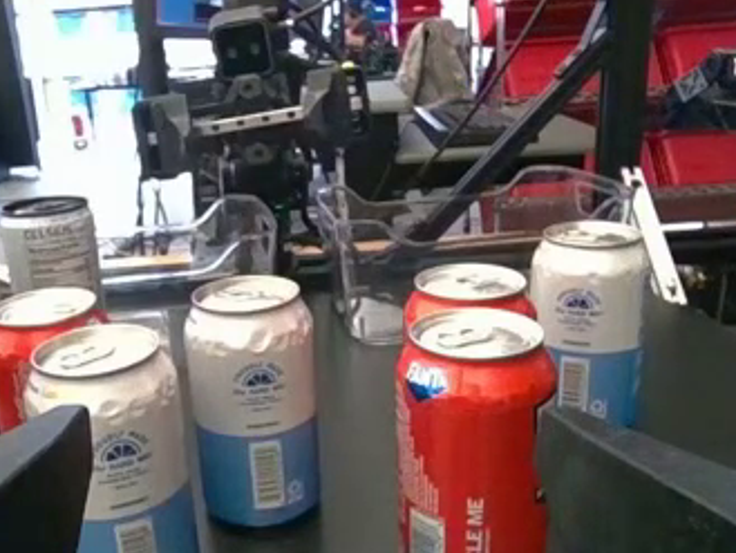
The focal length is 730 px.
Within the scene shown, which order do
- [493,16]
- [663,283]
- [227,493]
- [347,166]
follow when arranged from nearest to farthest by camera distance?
[227,493] < [663,283] < [347,166] < [493,16]

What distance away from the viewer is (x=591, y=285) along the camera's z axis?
0.42 m

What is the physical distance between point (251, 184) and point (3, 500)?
65.2 centimetres

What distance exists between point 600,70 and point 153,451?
0.62m

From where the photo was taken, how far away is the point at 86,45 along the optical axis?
4496 mm

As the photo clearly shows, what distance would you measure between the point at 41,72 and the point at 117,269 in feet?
14.18

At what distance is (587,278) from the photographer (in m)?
0.42

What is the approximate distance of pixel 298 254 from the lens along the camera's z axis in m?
0.77

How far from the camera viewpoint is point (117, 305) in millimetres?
706

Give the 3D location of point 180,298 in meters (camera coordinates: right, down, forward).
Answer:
(-0.191, 0.023, 0.718)

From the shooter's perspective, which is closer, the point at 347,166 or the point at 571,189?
the point at 571,189

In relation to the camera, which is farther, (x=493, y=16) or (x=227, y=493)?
(x=493, y=16)

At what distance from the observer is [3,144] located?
4473 millimetres

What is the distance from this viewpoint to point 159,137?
549mm

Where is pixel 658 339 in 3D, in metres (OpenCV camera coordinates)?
(0.220, 0.049, 0.589)

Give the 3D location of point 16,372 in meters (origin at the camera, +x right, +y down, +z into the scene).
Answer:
(-0.164, 0.045, 0.319)

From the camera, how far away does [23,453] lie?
0.08m

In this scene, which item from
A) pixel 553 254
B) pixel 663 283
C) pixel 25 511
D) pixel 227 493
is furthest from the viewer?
pixel 663 283

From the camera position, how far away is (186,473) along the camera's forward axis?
31.2 cm

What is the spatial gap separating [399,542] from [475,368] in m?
0.10

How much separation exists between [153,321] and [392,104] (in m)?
0.64

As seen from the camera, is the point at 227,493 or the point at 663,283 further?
the point at 663,283

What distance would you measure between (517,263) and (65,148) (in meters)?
4.48
